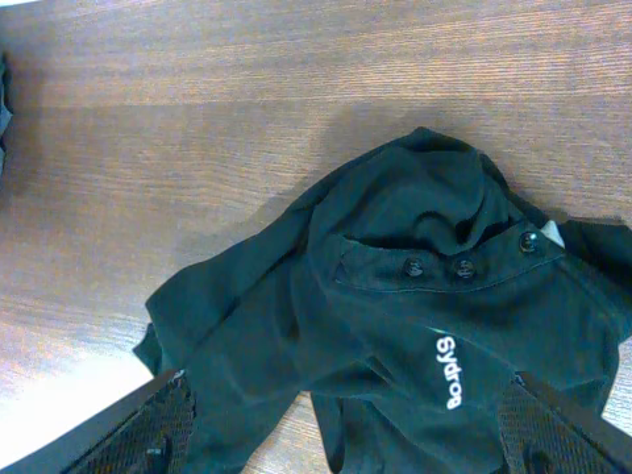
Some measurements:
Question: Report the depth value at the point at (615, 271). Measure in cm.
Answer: 27.3 centimetres

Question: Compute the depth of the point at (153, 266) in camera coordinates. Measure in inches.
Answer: 18.5 inches

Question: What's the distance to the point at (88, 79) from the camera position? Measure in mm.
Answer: 547 millimetres

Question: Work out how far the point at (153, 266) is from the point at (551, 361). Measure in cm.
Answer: 38.7 centimetres

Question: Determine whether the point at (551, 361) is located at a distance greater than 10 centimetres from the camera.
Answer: Yes

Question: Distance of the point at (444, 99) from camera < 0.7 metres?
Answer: Yes

